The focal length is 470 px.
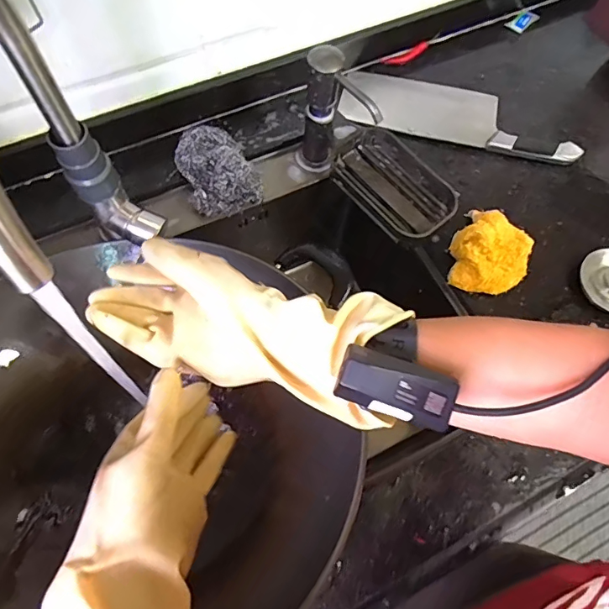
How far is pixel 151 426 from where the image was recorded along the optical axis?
30.1cm

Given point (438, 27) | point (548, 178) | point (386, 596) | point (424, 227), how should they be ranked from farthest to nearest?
point (438, 27) > point (548, 178) > point (424, 227) > point (386, 596)

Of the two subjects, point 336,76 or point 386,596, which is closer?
point 386,596

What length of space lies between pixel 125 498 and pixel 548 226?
56.2 cm

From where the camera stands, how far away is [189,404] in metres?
0.38

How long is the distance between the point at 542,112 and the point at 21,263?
69.2 cm

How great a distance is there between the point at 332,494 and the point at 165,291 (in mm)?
288

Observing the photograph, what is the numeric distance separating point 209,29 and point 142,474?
0.50 metres

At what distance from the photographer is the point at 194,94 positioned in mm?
597

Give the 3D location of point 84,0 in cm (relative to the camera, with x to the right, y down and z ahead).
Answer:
(-20.9, -28.9, 44.7)

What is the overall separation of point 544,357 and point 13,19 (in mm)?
418

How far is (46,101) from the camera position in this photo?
386 millimetres

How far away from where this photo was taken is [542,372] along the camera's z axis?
28.3 centimetres

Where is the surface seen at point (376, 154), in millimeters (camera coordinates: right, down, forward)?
(88, -184, 575)

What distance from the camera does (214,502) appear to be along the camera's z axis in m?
0.47

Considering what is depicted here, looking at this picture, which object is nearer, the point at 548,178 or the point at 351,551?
the point at 351,551

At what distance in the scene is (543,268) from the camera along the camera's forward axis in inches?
22.31

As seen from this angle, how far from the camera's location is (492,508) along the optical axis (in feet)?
1.50

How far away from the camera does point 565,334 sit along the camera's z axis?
0.30 m

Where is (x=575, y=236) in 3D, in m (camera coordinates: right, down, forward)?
(0.337, -0.084, 0.585)

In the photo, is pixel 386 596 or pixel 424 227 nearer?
pixel 386 596

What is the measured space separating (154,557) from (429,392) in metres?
0.18

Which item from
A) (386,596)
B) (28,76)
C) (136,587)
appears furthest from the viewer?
(386,596)
